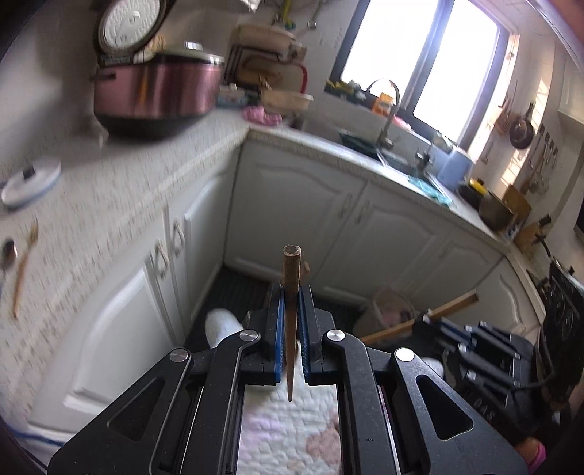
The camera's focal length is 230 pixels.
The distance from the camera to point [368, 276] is 101.2 cm.
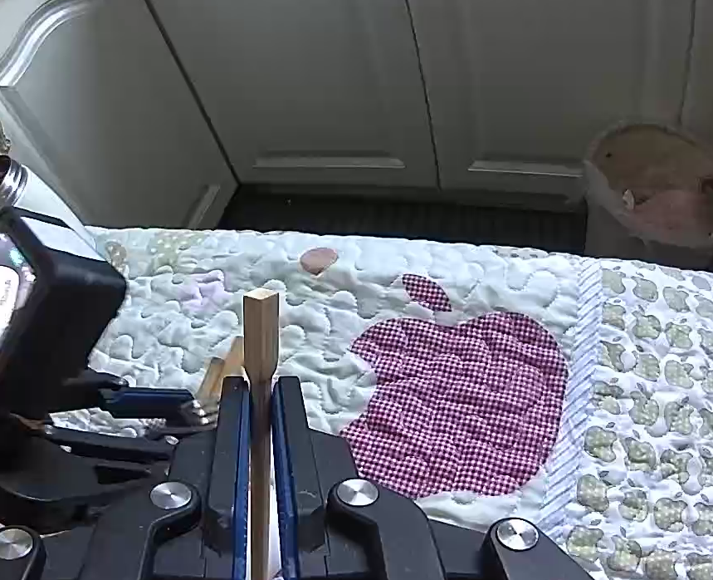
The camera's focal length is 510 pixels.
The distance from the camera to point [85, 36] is 64.3 cm.
